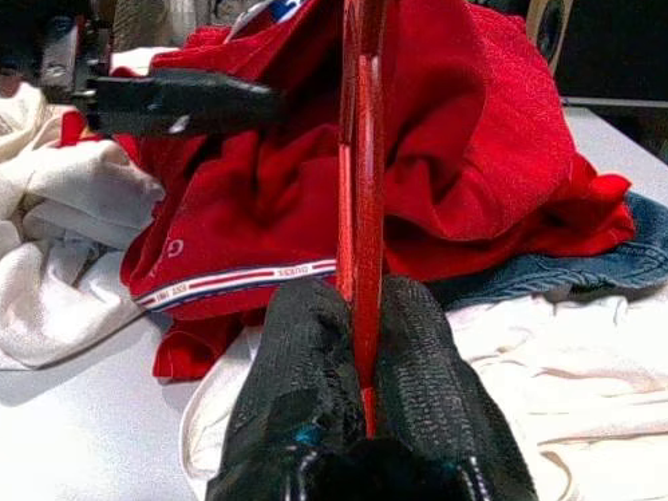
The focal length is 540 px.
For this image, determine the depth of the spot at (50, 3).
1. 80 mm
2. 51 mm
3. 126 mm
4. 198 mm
4
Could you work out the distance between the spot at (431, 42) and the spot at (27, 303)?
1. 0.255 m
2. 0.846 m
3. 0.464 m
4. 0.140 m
1
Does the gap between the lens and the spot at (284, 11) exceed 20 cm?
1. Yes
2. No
1
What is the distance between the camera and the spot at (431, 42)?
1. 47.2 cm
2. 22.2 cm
2
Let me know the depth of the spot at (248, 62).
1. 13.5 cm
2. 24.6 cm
2
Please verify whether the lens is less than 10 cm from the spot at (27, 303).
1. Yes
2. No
2
